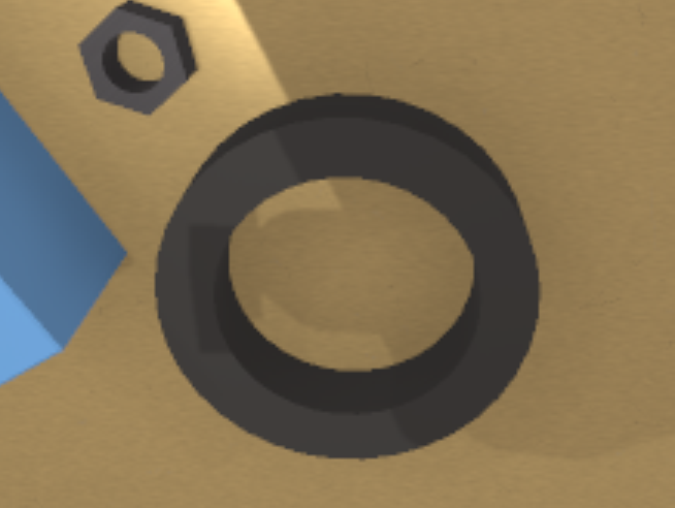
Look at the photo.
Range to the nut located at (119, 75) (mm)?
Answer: That's 248 mm.
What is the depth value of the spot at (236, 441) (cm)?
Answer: 30.7 cm from the camera.
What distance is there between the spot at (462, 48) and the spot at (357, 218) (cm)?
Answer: About 6.0 cm, straight-line.
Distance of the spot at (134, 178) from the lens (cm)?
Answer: Approximately 26.8 cm.
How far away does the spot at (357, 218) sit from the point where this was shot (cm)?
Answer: I'd say 26.8 cm.
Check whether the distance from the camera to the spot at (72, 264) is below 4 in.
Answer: No
